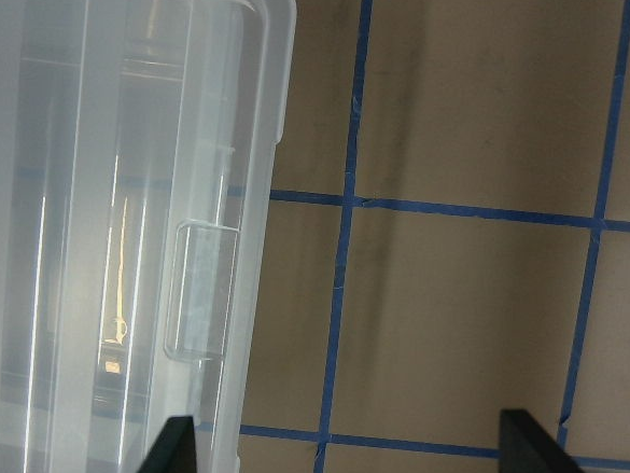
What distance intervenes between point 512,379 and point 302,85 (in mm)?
351

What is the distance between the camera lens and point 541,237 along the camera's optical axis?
18.89 inches

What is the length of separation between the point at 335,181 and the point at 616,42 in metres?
0.28

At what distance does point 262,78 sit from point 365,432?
37.0 cm

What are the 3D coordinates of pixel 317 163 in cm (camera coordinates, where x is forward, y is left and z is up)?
(47.0, -0.2, 6.9)

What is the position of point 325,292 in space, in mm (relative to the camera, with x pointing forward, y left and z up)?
(486, -10, -55)

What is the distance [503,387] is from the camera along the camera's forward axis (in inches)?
19.64

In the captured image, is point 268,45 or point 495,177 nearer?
point 268,45

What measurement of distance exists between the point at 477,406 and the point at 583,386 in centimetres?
10.6

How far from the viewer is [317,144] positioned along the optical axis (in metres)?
0.47

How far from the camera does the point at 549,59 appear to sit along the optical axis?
45.9 cm

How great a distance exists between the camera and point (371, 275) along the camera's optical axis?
1.588 ft

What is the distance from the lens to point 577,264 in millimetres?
483

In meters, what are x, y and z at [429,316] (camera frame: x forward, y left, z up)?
(0.490, -0.111, -0.078)

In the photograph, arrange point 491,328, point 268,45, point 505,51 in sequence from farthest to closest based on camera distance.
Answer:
point 491,328 → point 505,51 → point 268,45

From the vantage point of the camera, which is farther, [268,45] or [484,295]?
[484,295]

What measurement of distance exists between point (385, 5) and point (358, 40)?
38 mm

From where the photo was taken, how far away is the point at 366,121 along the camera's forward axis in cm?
46.5

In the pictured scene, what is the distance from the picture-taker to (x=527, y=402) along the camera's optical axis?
1.644 ft

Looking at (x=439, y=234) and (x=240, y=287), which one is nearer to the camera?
(x=240, y=287)

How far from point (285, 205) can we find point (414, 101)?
0.498 ft

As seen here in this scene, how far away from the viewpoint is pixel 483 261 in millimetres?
483

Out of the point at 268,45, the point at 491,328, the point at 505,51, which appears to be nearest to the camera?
the point at 268,45
